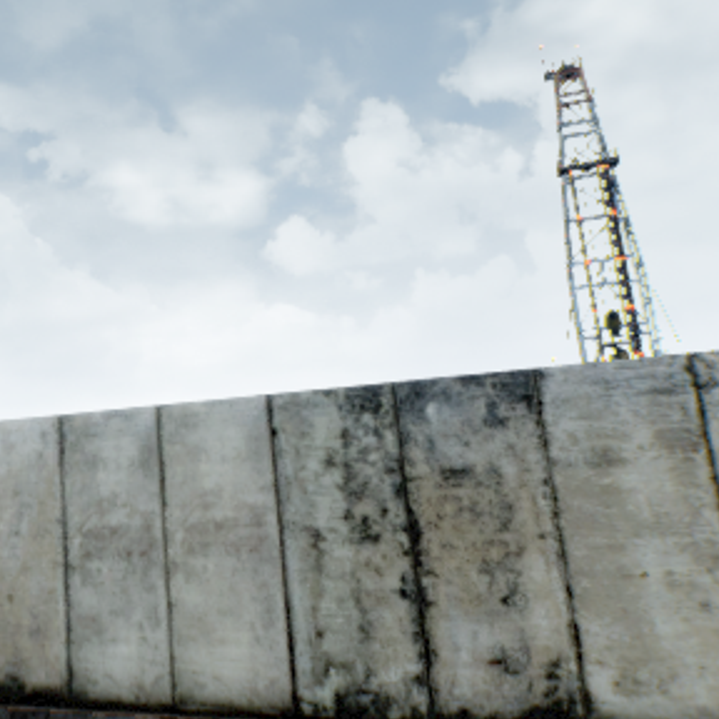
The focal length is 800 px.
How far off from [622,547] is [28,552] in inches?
229

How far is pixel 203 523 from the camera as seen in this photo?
8.03 metres

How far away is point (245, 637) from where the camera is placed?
786 cm

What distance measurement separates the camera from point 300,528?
7.83 meters

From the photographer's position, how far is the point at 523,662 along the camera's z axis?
24.2 feet

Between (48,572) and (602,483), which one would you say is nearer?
(602,483)

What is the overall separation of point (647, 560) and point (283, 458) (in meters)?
3.16

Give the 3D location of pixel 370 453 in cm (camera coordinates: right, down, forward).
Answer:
(3, 85, 776)

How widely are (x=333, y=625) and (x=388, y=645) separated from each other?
0.51 metres

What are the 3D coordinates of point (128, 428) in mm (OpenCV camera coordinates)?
(-2486, 730, 8271)

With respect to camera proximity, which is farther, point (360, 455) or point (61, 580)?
point (61, 580)

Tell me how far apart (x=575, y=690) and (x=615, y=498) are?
5.22 ft

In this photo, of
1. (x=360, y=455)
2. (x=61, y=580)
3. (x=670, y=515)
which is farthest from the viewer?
(x=61, y=580)

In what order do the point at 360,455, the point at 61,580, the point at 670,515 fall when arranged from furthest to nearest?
1. the point at 61,580
2. the point at 360,455
3. the point at 670,515

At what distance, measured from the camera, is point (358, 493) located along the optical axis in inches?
305

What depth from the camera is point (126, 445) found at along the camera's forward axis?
325 inches

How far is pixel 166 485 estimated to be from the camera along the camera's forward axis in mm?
8132

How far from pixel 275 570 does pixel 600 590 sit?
9.16 feet

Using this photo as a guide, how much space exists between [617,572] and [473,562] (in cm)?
113

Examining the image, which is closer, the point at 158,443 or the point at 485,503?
the point at 485,503

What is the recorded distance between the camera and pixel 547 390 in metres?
7.51

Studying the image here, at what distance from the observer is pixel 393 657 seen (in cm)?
759

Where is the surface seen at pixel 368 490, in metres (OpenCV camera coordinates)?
(0.00, 1.19, 7.74)
